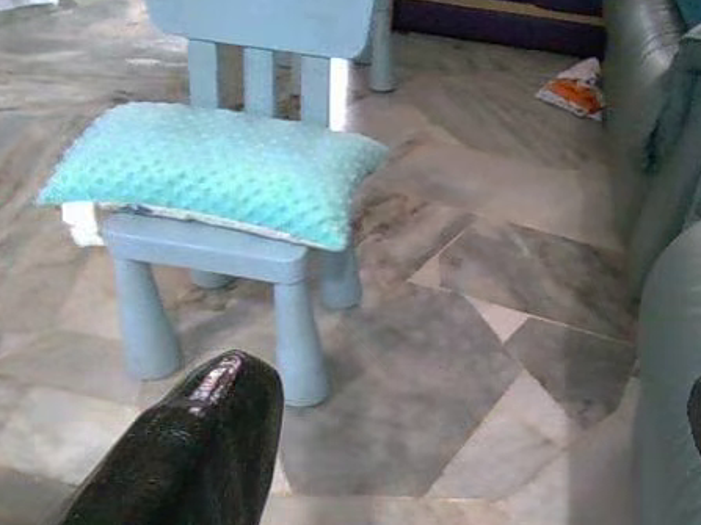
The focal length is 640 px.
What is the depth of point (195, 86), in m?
0.948
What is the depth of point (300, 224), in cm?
79.9
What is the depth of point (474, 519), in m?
0.881
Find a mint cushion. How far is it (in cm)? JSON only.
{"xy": [259, 174], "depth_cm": 81.2}
